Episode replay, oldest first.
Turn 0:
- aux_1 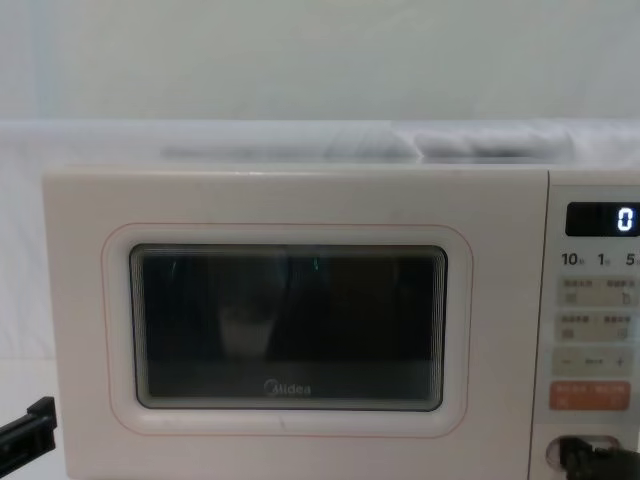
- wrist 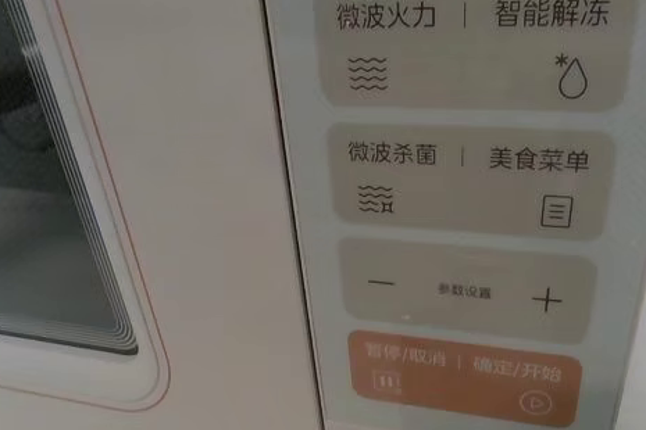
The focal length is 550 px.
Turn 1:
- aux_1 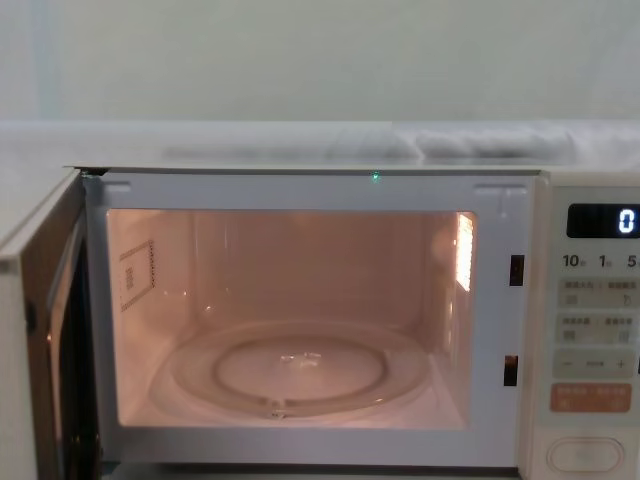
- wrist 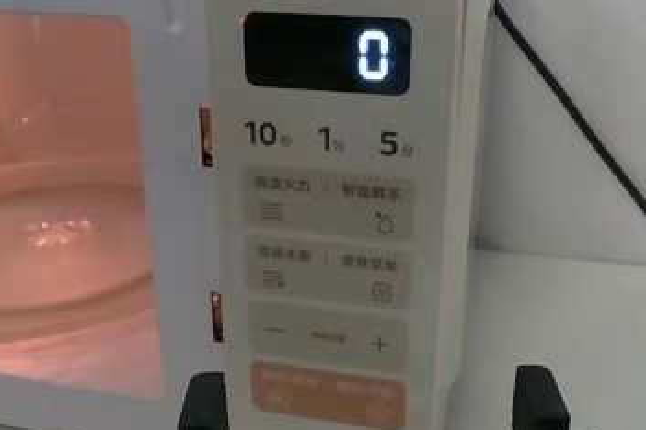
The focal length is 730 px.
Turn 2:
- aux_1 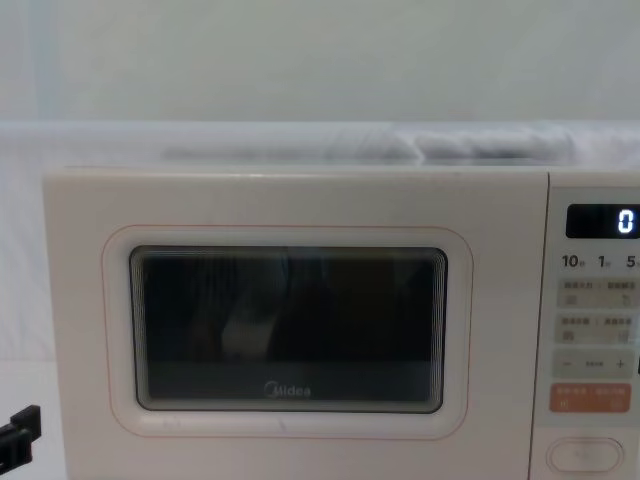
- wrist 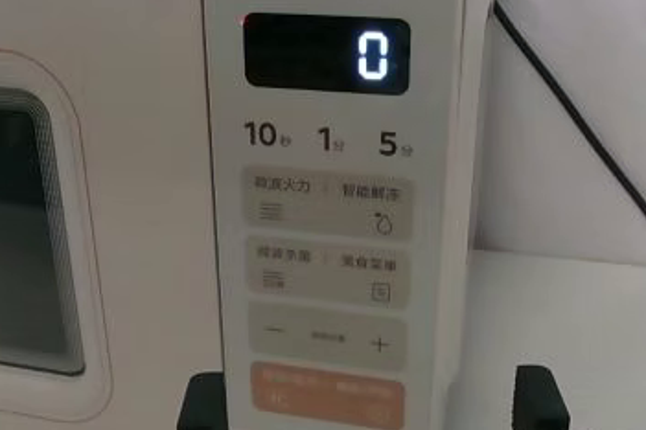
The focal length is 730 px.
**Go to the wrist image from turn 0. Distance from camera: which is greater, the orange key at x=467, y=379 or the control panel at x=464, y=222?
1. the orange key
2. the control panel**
1.

